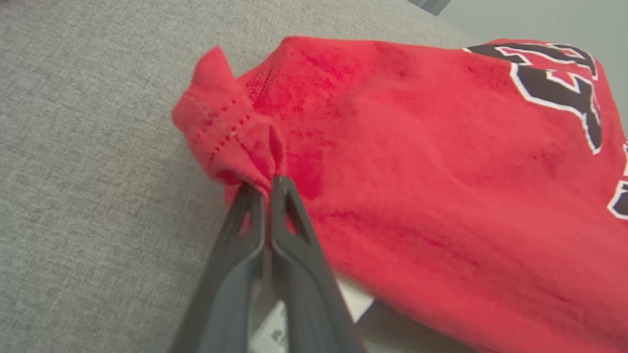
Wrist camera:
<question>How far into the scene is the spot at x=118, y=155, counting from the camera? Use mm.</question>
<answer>It's 130 mm away.</answer>
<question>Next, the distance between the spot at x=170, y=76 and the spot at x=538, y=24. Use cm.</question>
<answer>Around 77.4 cm, point to point.</answer>
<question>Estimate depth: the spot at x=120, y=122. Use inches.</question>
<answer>The depth is 5.4 in.</answer>
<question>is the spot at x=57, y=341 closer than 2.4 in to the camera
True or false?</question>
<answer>False</answer>
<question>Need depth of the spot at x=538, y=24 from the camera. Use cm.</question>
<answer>Approximately 72.9 cm.</answer>
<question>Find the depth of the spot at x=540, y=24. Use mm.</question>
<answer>That's 729 mm.</answer>
